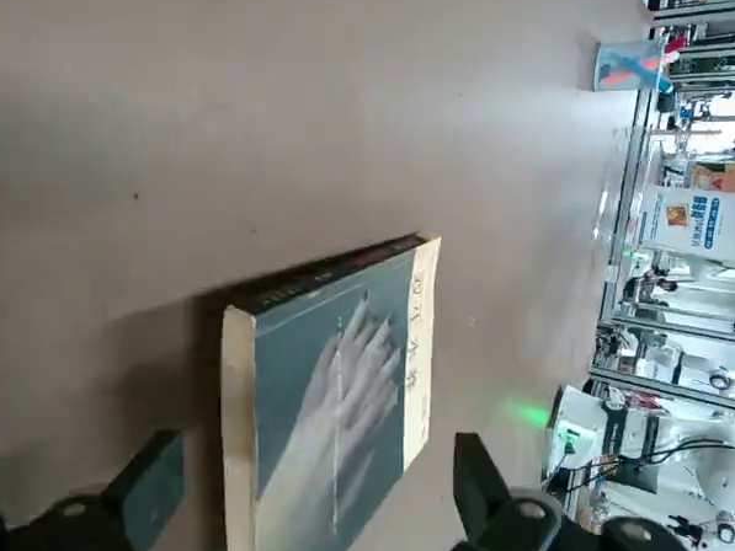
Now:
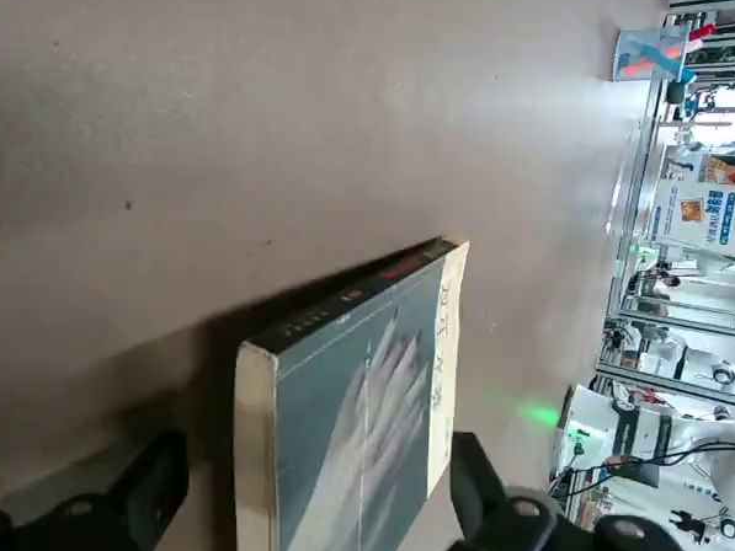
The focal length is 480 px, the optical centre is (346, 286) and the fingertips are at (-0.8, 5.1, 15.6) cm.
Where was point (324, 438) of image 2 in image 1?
[299, 395]
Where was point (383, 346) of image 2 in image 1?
[354, 322]
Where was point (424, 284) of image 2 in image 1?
[395, 272]
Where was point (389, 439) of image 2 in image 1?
[363, 408]
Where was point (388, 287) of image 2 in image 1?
[358, 271]
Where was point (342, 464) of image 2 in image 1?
[317, 421]
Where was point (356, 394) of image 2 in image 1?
[329, 361]
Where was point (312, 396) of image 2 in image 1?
[287, 356]
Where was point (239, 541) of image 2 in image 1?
[226, 488]
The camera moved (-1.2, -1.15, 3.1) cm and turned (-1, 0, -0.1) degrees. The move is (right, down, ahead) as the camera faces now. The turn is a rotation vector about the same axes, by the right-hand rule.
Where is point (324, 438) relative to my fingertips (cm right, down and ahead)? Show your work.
Same point in image 1: (299, 395)
Lens distortion: small
With the camera's turn undone = (299, 395) rotated by (1, 0, 0.1) degrees = (299, 386)
Disparity in y = 386 - 438 = -52 px
Pixels from centre = 386 - 286 = 100 px
Depth = (focal length * move down - pixels from centre * move ahead) / disparity = (480 * (-1.15) - 100 * 3.1) / (-52) = (-552 - 310) / (-52) = -862 / (-52) = 16.6 cm
Right of the camera = (x - centre x) * depth / focal length = (324 - 346) * 16.6 / 480 = -0.8 cm
Down from the camera = (y - centre y) * depth / focal length = (438 - 286) * 16.6 / 480 = 5.3 cm
Offset = (right, down, depth) - fingertips = (-0.8, 5.3, 16.6) - (-0.8, 5.1, 15.6) = (0.0, 0.2, 1.0) cm
Would closing now pinch that exact spot? maybe
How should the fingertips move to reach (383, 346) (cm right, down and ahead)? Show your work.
Same point in image 1: (354, 322)
Lens distortion: small
With the camera's turn undone = (354, 322) rotated by (1, 0, 0.1) degrees = (354, 314)
Disparity in y = 314 - 346 = -32 px
Pixels from centre = 314 - 286 = 28 px
Depth = (focal length * move down - pixels from centre * move ahead) / disparity = (480 * (-1.15) - 28 * 3.1) / (-32) = (-552 - 86.8) / (-32) = -638.8 / (-32) = 20.0 cm
Right of the camera = (x - centre x) * depth / focal length = (383 - 346) * 20.0 / 480 = 1.5 cm
Down from the camera = (y - centre y) * depth / focal length = (346 - 286) * 20.0 / 480 = 2.5 cm
Offset = (right, down, depth) - fingertips = (1.5, 2.5, 20.0) - (-0.8, 5.1, 15.6) = (2.3, -2.6, 4.4) cm
Would closing now pinch that exact spot? no
